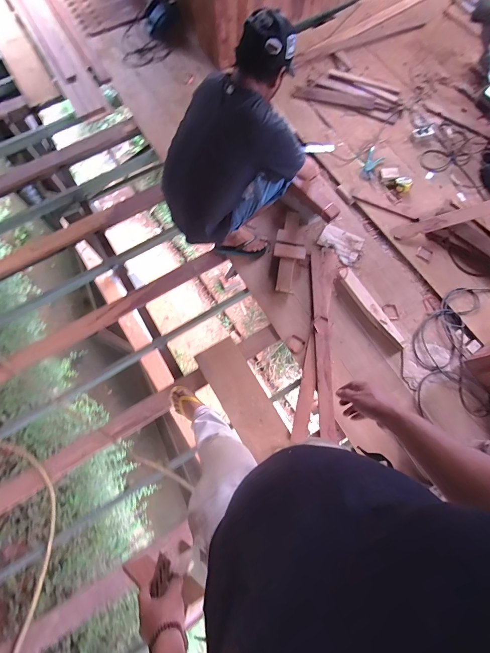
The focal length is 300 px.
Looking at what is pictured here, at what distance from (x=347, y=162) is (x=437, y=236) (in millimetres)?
614

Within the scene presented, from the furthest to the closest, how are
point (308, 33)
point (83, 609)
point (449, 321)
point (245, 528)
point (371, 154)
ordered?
point (308, 33), point (371, 154), point (449, 321), point (83, 609), point (245, 528)

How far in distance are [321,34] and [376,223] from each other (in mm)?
1443

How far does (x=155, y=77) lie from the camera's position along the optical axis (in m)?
1.768

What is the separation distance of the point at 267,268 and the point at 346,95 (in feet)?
3.882

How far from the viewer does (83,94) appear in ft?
5.783

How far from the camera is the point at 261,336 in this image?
4.598 ft

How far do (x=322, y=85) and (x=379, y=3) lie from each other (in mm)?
822

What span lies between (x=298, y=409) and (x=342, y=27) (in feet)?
7.958

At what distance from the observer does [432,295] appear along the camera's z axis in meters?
1.449

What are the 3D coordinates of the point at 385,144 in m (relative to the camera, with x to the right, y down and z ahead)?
(0.772, -1.004, 1.657)

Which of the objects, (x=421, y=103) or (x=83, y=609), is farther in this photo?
(x=421, y=103)

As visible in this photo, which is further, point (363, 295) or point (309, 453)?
point (363, 295)

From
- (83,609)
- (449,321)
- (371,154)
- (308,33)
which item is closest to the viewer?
(83,609)

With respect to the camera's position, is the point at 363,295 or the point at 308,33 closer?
the point at 363,295

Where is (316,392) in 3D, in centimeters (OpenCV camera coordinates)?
(31.0, 28.8, 130.4)

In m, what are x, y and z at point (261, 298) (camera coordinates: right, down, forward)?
(0.078, -0.133, 1.432)

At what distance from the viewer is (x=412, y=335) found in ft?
4.541

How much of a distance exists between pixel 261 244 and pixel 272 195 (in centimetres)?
29.5

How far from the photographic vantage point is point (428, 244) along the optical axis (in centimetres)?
149.1

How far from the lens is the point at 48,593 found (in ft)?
6.574

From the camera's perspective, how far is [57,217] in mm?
2088

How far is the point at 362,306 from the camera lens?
1395 millimetres
